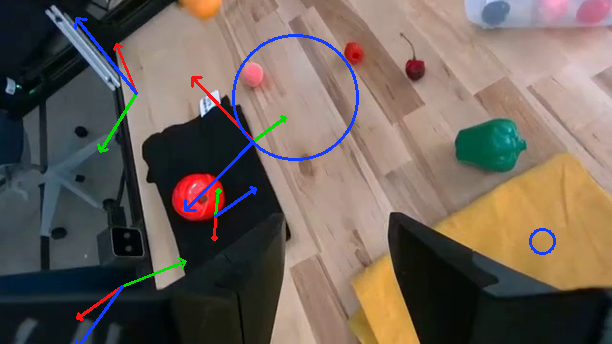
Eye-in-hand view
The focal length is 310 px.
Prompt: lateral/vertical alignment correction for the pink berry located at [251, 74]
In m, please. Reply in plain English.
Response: Correction is 0.095m left and 0.034m up.

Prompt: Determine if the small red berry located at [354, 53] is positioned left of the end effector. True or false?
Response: false

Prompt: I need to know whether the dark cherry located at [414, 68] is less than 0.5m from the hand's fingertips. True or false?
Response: true

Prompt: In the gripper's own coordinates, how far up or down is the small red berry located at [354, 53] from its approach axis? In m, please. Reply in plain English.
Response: Target offset 0.060m up.

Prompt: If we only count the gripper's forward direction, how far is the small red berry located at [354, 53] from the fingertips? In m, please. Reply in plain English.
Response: 0.317m forward.

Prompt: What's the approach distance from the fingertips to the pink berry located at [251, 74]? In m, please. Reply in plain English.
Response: 0.349m.

